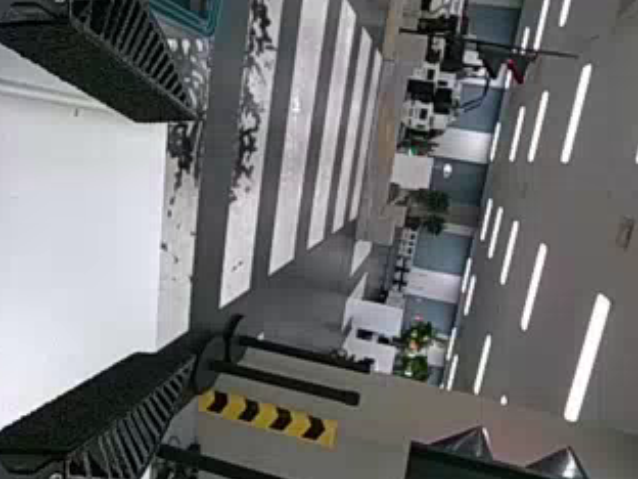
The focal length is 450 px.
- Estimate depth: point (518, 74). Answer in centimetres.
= 565.5
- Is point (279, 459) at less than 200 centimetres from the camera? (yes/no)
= No
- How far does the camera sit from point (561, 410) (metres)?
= 4.180
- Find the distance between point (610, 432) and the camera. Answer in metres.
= 2.645
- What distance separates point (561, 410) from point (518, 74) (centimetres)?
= 416.0
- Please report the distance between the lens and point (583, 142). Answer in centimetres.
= 504.4
